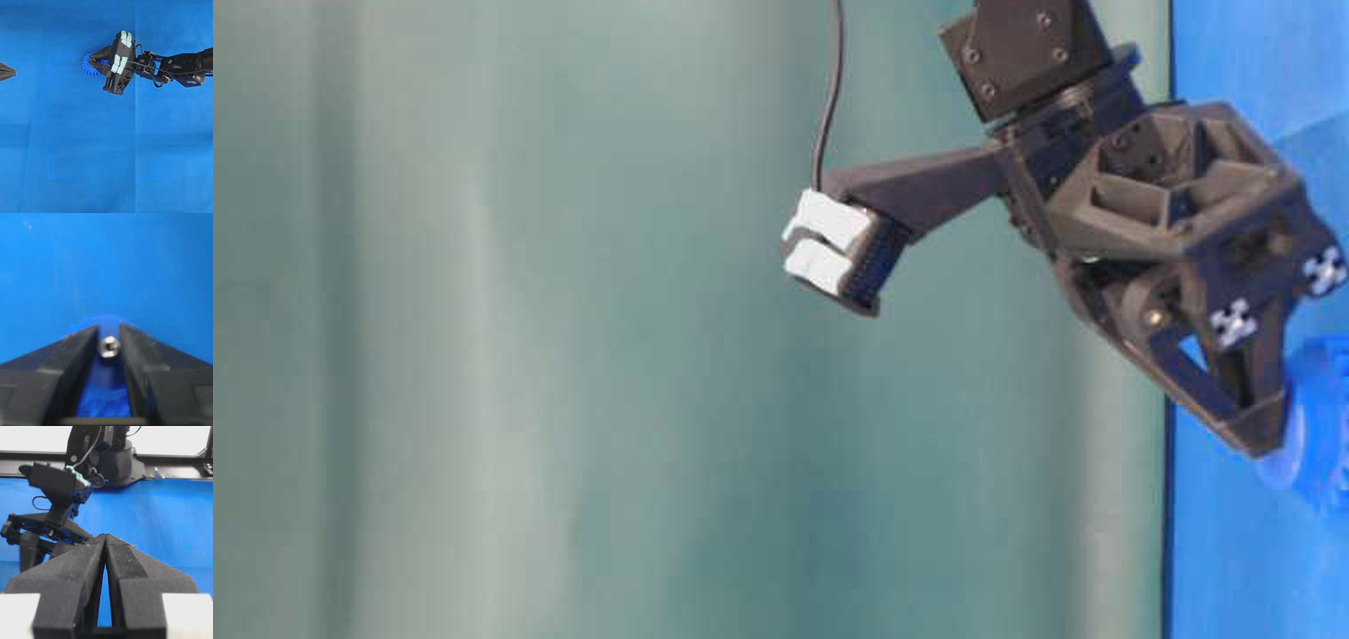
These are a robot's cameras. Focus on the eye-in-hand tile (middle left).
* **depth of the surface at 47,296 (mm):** 207
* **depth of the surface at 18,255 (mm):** 212
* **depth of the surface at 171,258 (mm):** 220
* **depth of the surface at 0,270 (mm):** 209
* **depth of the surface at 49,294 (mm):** 207
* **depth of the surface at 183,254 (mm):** 221
